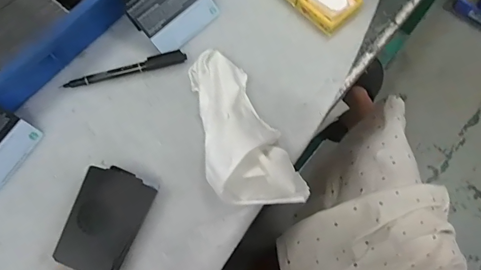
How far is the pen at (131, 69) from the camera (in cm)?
39.9
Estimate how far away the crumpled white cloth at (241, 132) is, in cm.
36.0
